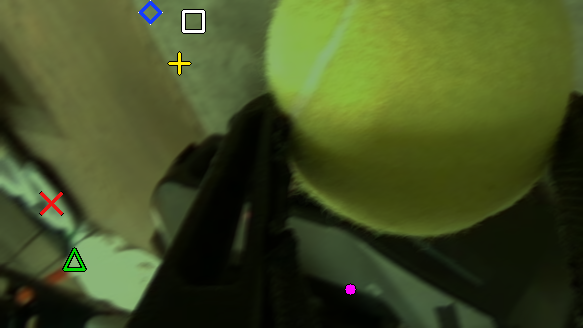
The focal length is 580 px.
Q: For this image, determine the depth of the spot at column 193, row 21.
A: Approx. 32.3 inches
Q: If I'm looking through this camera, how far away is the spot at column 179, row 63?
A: Approx. 36.0 inches
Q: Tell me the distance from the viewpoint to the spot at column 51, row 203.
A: Approx. 62.2 inches
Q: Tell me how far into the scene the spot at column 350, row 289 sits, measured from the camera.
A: Approx. 21.9 inches
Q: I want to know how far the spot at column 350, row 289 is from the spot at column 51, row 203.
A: Approx. 47.8 inches
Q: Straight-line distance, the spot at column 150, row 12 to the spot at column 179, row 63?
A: Approx. 3.6 inches
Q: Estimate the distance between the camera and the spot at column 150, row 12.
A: Approx. 33.8 inches
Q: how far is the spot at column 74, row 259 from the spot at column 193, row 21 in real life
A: Approx. 44.5 inches
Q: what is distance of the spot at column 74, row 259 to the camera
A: Approx. 68.5 inches
